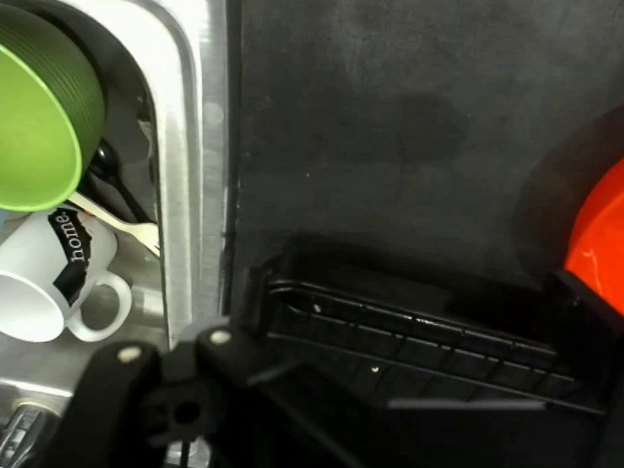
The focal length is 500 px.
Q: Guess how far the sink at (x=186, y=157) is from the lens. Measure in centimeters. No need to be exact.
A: About 26 cm
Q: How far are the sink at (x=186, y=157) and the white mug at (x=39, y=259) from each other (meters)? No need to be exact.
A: About 0.24 m
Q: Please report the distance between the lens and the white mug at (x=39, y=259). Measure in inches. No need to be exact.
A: About 17 in
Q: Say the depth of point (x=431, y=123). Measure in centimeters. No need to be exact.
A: About 24 cm
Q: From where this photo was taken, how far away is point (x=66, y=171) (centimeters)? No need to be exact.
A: About 36 cm
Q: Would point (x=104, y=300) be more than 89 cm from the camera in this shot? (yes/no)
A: No
